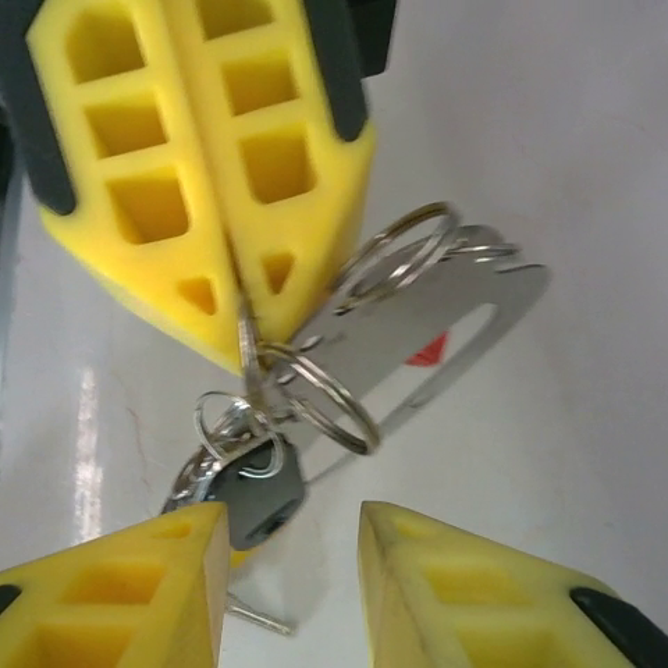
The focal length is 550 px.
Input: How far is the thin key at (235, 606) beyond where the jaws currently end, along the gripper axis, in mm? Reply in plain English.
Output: The approach-axis offset between the TCP and the thin key at (235, 606) is 80 millimetres.
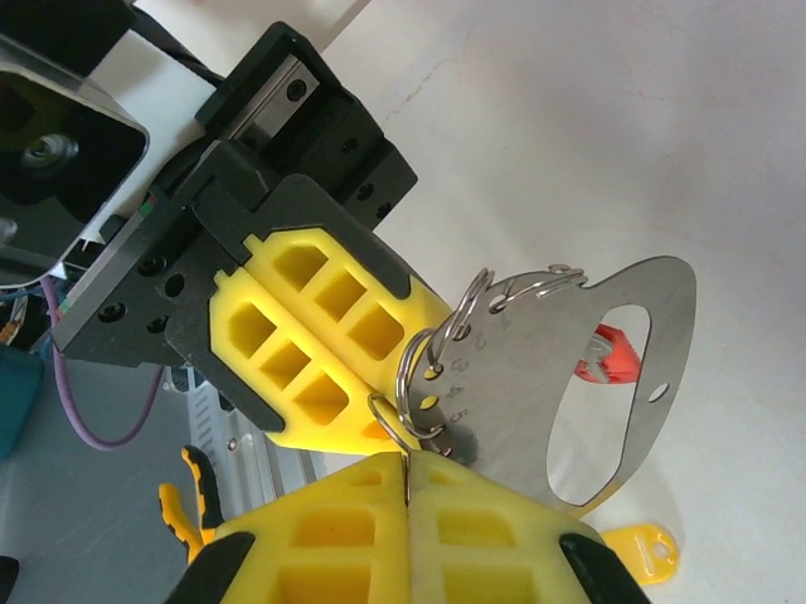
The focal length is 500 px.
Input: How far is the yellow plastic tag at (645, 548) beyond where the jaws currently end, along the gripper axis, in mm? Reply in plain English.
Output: The approach-axis offset between the TCP and the yellow plastic tag at (645, 548) is 70 millimetres.
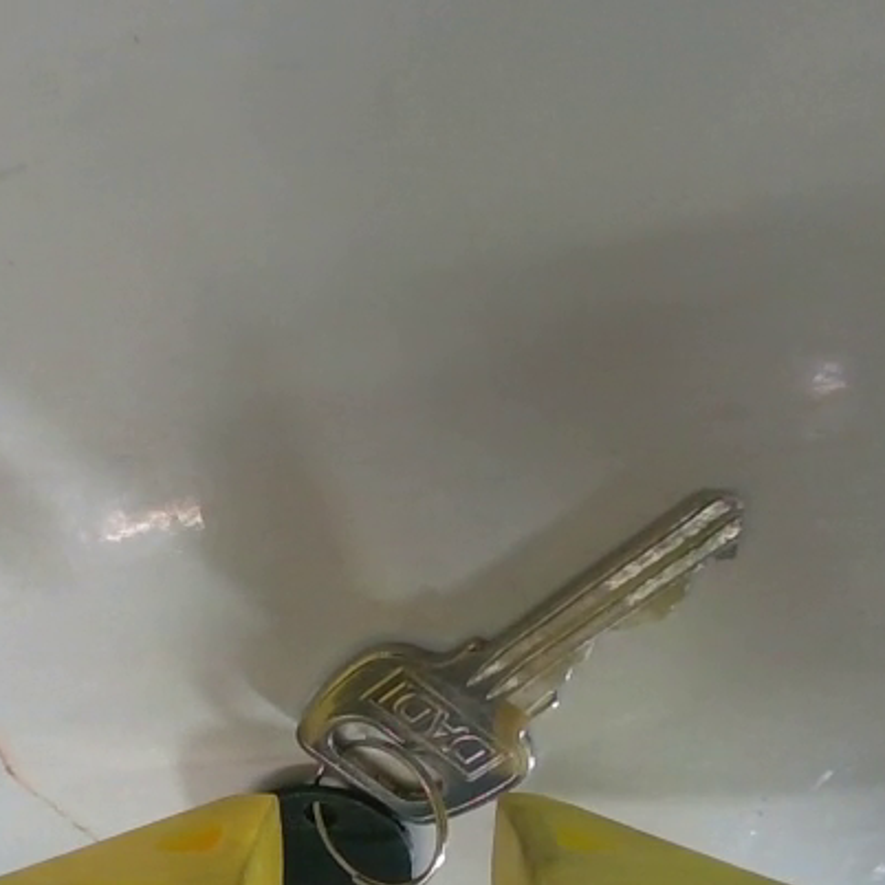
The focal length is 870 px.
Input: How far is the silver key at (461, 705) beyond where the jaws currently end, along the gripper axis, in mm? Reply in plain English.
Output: The approach-axis offset between the TCP and the silver key at (461, 705) is 5 millimetres.
